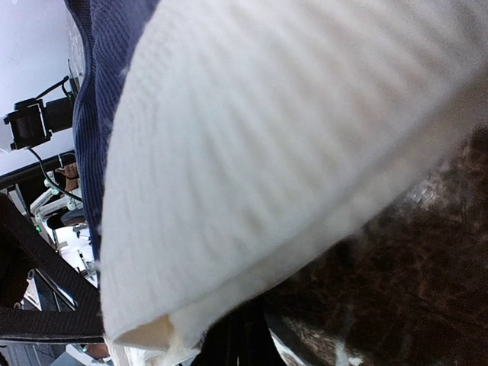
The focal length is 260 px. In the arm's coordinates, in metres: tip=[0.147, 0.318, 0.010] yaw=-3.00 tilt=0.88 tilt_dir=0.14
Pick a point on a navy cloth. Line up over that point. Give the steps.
Navy cloth: at (103, 69)
Where the gripper would land: (237, 315)
Offset right in the picture ≈ -0.104 m
Offset up in the picture ≈ 0.093 m
Picture right, in the arm's axes = (cos(yaw), sin(yaw)) = (cos(-3.00), sin(-3.00)) = (-0.990, -0.141)
Picture up, in the arm's axes = (-sin(yaw), cos(yaw)) = (0.141, -0.990)
Move = offset right × picture right + offset up × picture up = -0.104 × (-0.990, -0.141) + 0.093 × (0.141, -0.990) = (0.116, -0.077) m
Target = tip + move = (0.147, 0.318) + (0.116, -0.077) = (0.263, 0.241) m
Distance to move = √(0.116² + (-0.077)²) = 0.139 m
Lined up before the move (within 0.02 m)? 0.139 ≥ 0.02, so no
